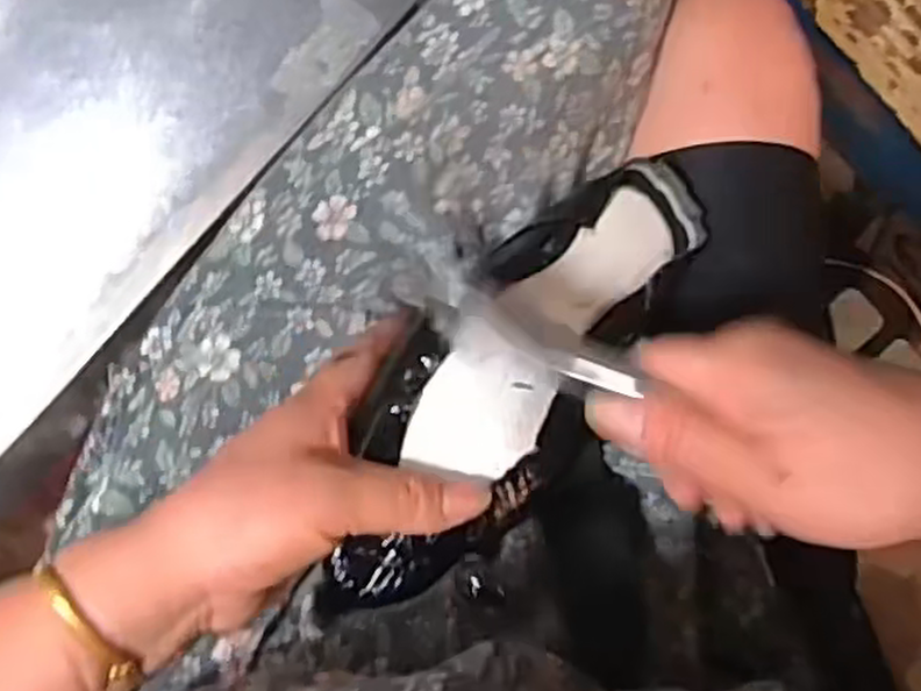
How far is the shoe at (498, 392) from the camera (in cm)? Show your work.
Edge pixels: (684, 180), (320, 607)
Real size across the view: about 24.8 cm
Size in pixels = sqrt((684 - 320)^2 + (607 - 180)^2) = 561 px
Focal length: about 910 px
Distance from the camera = focal length * real size / size in pixels = 910 * 24.8 / 561 = 40.2 cm
